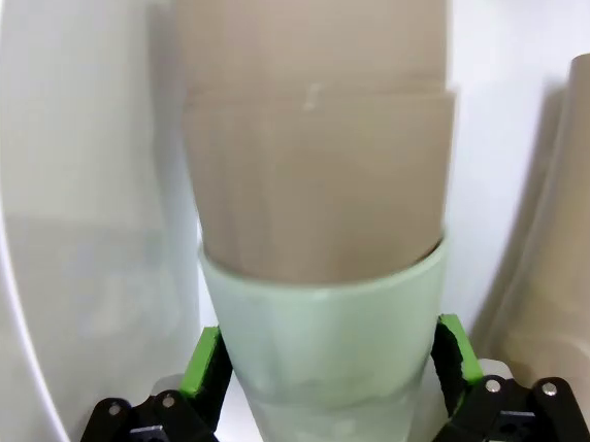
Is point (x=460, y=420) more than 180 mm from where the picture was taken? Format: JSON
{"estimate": false}
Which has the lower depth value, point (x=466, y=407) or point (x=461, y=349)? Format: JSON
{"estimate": "point (x=466, y=407)"}
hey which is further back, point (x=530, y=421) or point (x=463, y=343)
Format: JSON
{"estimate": "point (x=463, y=343)"}
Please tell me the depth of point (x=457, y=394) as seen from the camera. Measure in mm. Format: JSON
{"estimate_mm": 97}
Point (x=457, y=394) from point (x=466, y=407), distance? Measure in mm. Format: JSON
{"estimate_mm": 19}
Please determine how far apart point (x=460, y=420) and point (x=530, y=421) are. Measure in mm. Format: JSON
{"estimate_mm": 27}
